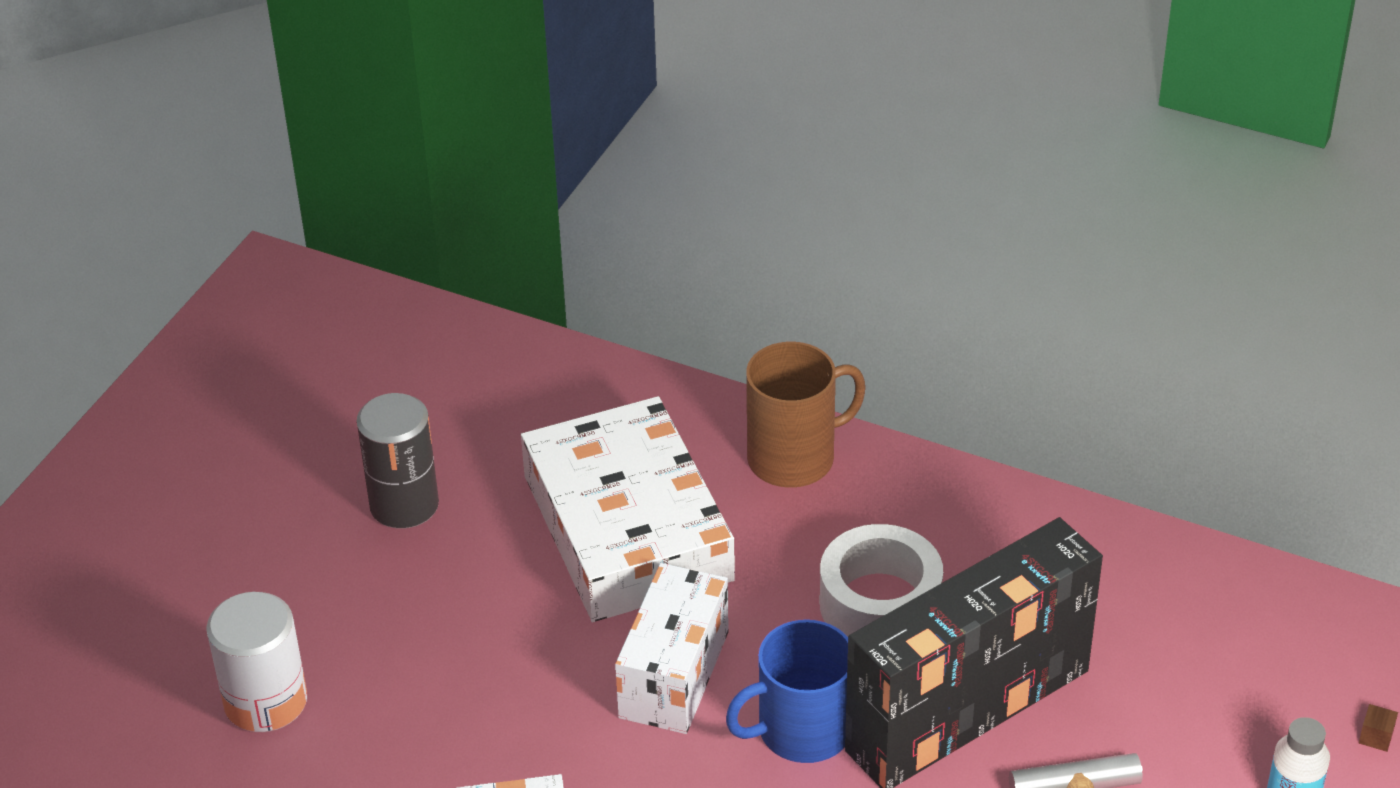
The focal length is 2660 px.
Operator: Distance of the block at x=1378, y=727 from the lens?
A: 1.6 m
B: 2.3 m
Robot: B: 2.3 m
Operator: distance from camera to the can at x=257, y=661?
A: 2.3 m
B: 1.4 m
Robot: A: 2.3 m
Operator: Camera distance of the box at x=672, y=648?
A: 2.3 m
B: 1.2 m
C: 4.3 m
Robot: A: 2.3 m
